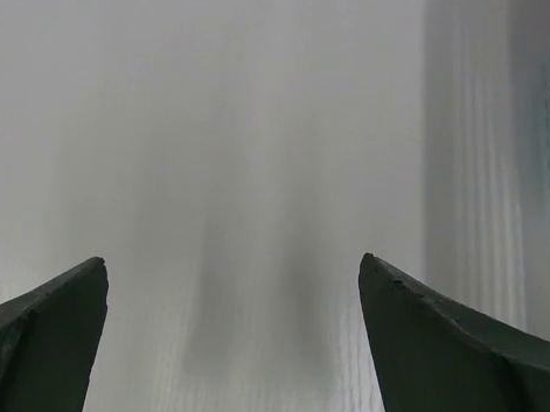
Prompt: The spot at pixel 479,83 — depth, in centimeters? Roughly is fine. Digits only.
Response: 27

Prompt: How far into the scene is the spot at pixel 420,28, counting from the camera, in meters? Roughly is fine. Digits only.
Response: 0.27

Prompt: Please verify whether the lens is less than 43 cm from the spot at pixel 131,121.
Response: Yes.

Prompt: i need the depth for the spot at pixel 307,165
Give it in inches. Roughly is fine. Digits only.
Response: 10

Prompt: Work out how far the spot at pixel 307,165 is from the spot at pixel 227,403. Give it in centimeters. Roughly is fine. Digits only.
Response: 13

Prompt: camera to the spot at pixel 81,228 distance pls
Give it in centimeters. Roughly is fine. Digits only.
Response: 24

